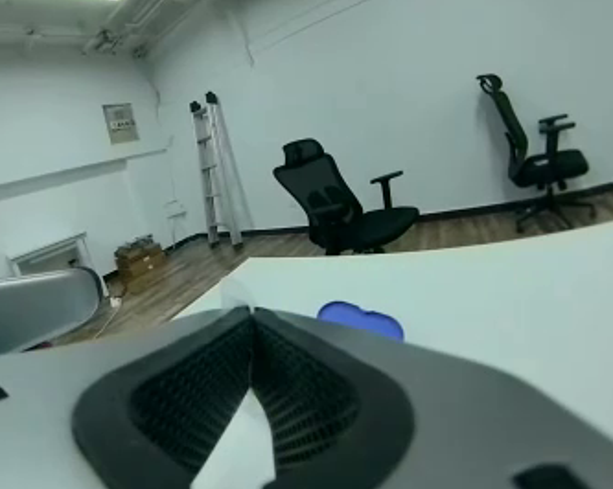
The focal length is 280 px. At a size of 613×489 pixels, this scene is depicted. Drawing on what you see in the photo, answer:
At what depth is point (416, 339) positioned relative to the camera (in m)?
0.356

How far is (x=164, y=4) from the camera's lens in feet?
7.443

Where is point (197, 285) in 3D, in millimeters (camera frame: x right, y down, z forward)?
(-991, 415, 2505)

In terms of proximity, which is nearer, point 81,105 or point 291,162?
point 291,162

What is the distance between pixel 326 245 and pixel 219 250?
1963mm

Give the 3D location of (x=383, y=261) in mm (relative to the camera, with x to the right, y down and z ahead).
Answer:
(150, 36, 557)

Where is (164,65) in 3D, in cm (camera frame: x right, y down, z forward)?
(-195.1, -248.2, 302.2)

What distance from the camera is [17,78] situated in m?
1.670

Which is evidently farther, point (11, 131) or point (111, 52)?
point (111, 52)

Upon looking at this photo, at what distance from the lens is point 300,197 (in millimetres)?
1832

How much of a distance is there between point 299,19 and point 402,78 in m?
1.187

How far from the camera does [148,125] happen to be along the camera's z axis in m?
3.277

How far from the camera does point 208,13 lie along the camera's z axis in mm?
2464

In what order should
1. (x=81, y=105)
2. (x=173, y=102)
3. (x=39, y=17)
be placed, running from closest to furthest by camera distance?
(x=39, y=17), (x=81, y=105), (x=173, y=102)

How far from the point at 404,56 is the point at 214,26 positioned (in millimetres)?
2239

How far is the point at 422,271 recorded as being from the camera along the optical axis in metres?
0.495

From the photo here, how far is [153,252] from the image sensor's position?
326.7cm

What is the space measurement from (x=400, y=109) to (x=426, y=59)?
18.90 inches

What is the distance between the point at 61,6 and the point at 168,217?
3.104 meters

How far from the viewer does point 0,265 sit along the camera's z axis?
1.899 m

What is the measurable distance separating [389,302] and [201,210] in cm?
371.9

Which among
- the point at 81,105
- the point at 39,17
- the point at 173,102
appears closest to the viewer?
the point at 39,17

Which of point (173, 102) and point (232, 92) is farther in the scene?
point (173, 102)
